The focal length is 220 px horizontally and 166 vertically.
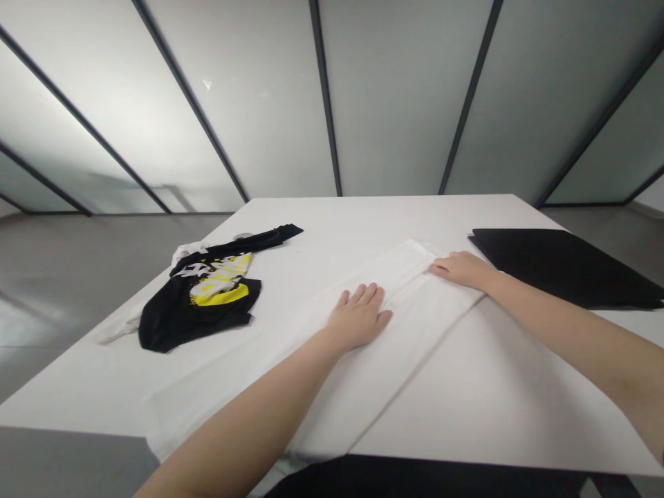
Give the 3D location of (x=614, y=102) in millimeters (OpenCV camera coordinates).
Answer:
(1920, -1319, 1248)

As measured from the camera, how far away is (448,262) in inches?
19.51

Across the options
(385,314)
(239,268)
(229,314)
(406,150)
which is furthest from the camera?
(406,150)

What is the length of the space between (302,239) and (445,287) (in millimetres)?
474

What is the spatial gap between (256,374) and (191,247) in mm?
496

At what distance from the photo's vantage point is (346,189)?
7.280 feet

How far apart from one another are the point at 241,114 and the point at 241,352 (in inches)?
93.22

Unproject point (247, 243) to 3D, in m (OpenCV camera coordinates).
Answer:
(-0.255, -0.023, 0.701)

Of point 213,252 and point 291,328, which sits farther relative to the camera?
point 213,252

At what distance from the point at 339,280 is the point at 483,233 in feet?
1.661

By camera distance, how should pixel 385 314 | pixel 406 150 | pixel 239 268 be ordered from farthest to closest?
pixel 406 150 → pixel 239 268 → pixel 385 314

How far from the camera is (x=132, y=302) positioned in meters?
0.574

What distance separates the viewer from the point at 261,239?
713 mm

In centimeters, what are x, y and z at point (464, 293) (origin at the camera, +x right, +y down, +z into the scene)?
(29.7, 13.1, 44.8)

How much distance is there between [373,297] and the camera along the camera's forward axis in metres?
0.461

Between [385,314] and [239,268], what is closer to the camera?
[385,314]

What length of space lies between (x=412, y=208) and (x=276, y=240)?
53.8cm

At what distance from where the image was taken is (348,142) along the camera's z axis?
186.0cm

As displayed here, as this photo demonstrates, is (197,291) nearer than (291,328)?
No

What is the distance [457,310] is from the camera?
1.353 ft

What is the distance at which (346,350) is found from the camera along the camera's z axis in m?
0.346

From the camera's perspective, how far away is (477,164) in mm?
1797

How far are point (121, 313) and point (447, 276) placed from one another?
30.01 inches
